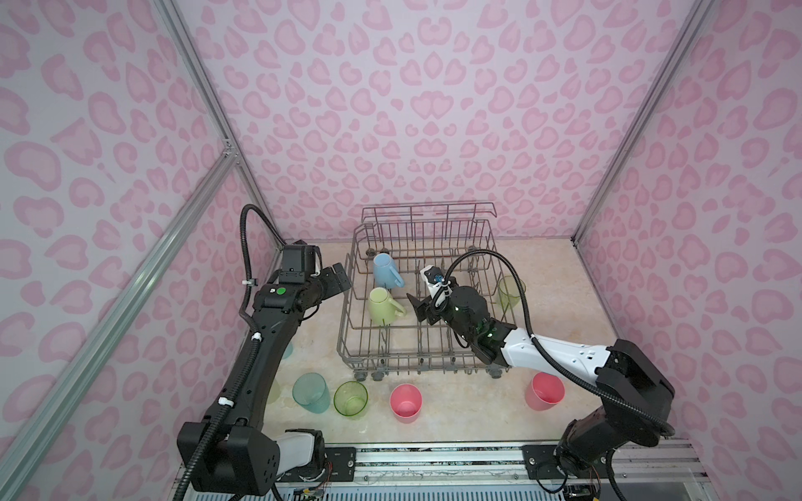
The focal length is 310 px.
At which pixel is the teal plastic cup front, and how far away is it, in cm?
(310, 391), 75.7 cm
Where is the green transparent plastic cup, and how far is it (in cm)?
(351, 398), 84.6 cm
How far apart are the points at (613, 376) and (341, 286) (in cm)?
54.5
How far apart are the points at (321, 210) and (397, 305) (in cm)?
50.0
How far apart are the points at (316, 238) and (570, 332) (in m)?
0.981
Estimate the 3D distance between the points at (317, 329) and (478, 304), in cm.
59.1
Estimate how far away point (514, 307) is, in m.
1.030
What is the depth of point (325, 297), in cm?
71.3
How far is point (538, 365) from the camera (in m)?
0.560
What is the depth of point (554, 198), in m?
1.128
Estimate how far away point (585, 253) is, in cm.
123.4
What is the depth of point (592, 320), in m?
1.013
